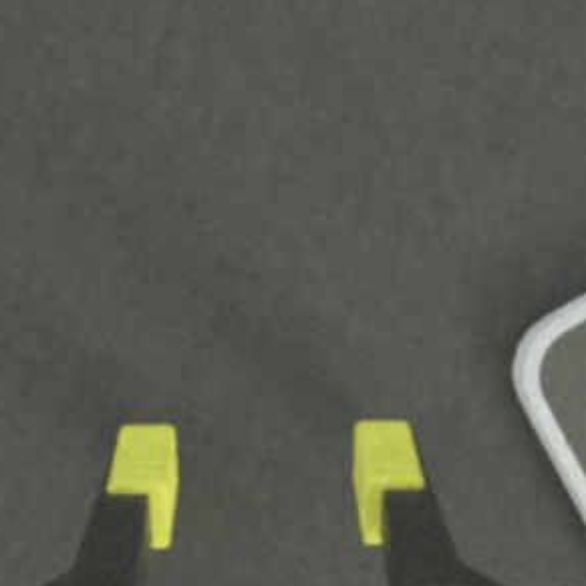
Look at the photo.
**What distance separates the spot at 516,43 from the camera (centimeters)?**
Maybe 16.6 cm.

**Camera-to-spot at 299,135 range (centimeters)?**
16.2 cm, roughly.

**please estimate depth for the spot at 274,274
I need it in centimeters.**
16.3 cm or so.

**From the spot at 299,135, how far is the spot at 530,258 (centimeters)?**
Best guess: 4.7 cm.

